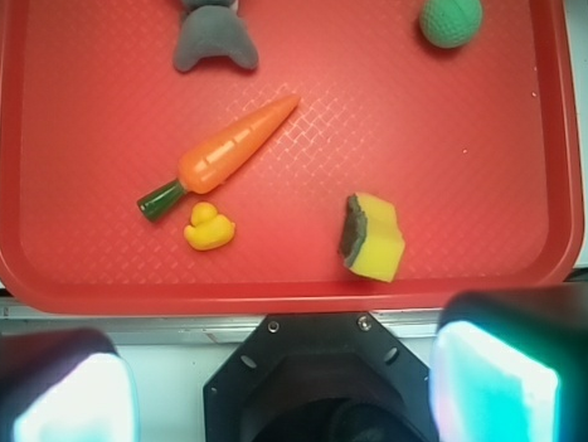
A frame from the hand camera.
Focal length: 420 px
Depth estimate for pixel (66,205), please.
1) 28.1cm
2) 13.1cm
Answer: 1
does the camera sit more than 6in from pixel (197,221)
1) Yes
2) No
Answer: 1
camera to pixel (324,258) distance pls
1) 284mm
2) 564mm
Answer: 1
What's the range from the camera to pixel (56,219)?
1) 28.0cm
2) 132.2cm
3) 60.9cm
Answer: 1
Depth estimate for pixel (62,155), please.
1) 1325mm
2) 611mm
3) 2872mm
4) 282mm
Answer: 4
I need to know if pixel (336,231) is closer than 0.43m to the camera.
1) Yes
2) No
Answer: 1
